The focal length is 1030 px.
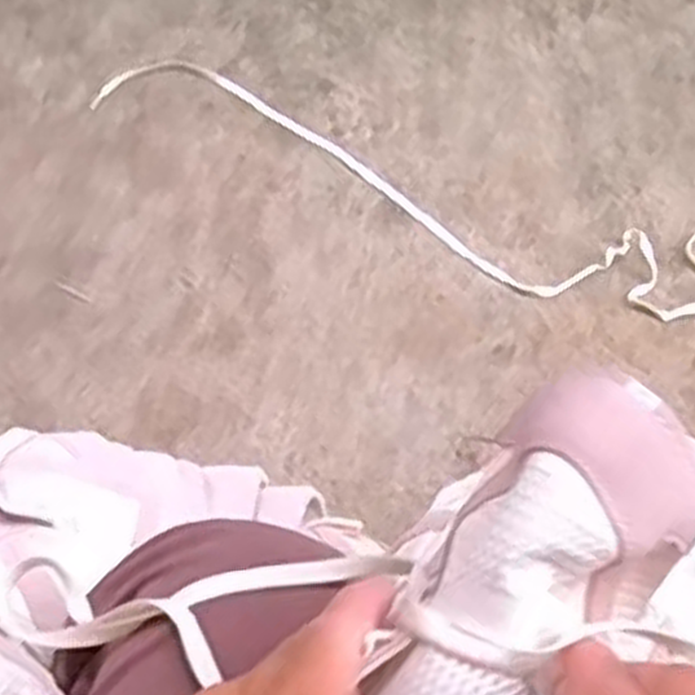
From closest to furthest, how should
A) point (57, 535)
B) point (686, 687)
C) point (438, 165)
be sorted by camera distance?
point (686, 687) → point (57, 535) → point (438, 165)

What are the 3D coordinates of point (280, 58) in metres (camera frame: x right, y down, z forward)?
(-0.070, -0.307, 1.116)

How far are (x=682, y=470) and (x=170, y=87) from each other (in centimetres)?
90.8

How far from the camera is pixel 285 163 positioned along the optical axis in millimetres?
1039

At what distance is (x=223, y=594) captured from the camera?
0.379 meters

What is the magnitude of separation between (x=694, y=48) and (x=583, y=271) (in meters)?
0.320

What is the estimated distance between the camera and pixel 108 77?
1131 millimetres

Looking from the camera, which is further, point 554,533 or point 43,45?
point 43,45

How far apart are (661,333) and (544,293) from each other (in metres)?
0.112

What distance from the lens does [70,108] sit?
1.109 m

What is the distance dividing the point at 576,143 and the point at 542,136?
0.113 ft

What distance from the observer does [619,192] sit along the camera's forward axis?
3.238 ft

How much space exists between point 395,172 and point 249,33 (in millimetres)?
252

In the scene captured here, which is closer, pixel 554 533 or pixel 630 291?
pixel 554 533

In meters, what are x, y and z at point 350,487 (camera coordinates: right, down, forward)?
(0.003, 0.117, 0.856)

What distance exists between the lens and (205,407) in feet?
2.997

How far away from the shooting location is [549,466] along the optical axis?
0.991 feet

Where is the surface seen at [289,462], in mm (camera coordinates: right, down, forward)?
(-49, 98, 875)

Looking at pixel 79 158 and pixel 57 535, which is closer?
pixel 57 535

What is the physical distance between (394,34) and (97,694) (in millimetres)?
872

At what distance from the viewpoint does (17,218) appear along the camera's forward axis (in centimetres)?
102.7

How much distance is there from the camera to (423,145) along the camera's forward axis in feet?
3.408

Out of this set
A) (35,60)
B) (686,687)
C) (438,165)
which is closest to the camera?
(686,687)
